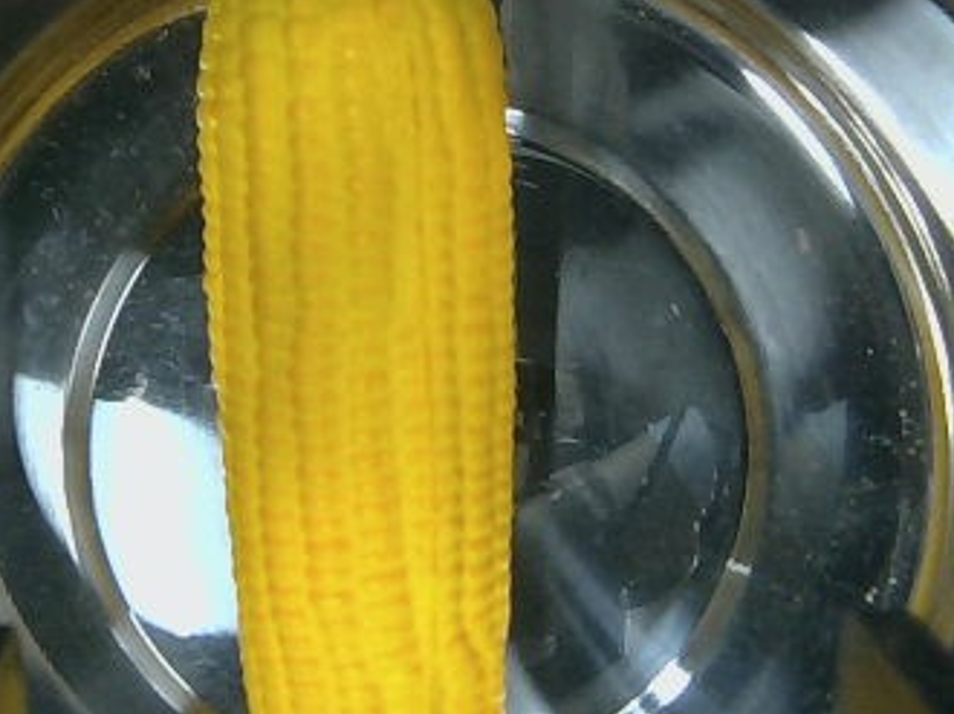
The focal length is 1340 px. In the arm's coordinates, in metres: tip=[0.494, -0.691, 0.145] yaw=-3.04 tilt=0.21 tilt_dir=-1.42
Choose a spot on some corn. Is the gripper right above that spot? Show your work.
Corn: pixel (354, 53)
Spot straight below the gripper: (408, 572)
Offset right in the image: about -0.006 m
Offset up in the image: about 0.079 m
Image right, in the arm's axes = (cos(yaw), sin(yaw)) = (cos(-3.04), sin(-3.04)) = (-0.995, -0.101)
Image up, in the arm's axes = (-sin(yaw), cos(yaw)) = (0.101, -0.995)
Move = offset right * image right + offset up * image up = -0.006 * (-0.995, -0.101) + 0.079 * (0.101, -0.995) = (0.014, -0.078) m
Goal = tip + move = (0.494, -0.691) + (0.014, -0.078) = (0.508, -0.769) m
Length of the move = sqrt(0.014^2 + (-0.078)^2) = 0.079 m
Lined up (within 0.02 m)? 0.079 >= 0.02, so no
